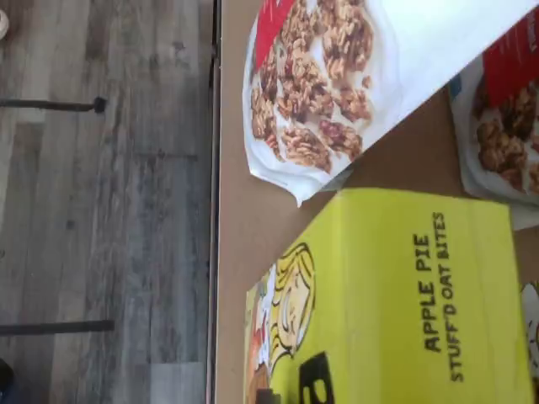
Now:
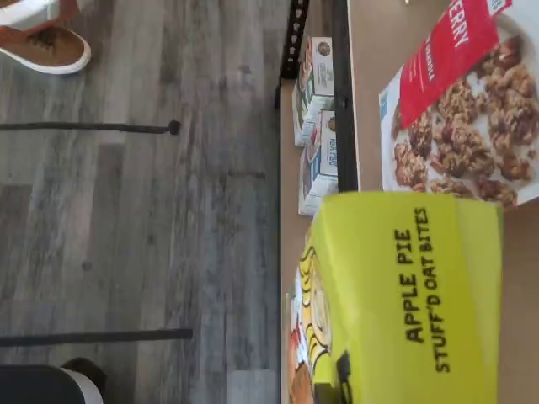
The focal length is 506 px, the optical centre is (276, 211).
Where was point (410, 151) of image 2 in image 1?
[261, 96]
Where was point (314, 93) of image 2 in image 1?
hidden
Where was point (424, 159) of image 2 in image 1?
[272, 103]
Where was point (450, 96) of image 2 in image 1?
[290, 20]
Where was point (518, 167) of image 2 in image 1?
[355, 102]
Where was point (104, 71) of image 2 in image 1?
[24, 44]
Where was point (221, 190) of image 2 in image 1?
[149, 173]
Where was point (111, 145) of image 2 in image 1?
[29, 123]
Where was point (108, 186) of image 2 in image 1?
[24, 167]
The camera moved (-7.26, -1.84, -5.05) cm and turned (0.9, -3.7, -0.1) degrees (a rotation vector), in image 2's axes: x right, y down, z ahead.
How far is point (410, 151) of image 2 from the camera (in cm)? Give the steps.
In image 1: (261, 96)
Lens distortion: small
With the camera's turn undone = (261, 96) rotated by (-0.9, 3.7, 0.1) degrees = (294, 104)
Disparity in x = 294 − 410 = -116 px
Pixels from centre = 294 − 276 = 18 px
Depth = (focal length × move right − pixels from centre × move ahead) / disparity = (506 × (-7.26) − 18 × (-5.05)) / (-116) = (-3673.56 − (-90.9)) / (-116) = -3582.66 / (-116) = 30.9 cm
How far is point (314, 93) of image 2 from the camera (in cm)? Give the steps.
In image 1: hidden, so can't triangulate
Depth by eye ≈ 90.2 cm
